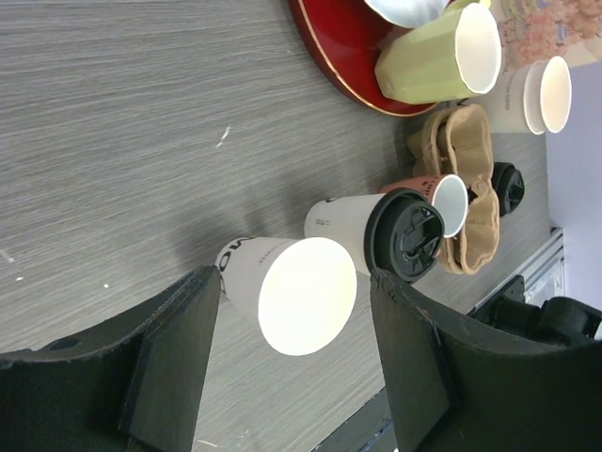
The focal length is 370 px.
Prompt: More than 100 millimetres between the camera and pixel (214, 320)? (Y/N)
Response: Y.

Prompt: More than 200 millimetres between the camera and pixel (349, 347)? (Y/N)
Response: Y.

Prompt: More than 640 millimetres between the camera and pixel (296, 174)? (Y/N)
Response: N.

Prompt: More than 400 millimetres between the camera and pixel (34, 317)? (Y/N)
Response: N.

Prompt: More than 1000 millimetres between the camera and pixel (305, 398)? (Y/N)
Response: N.

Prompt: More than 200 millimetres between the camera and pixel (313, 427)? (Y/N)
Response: Y.

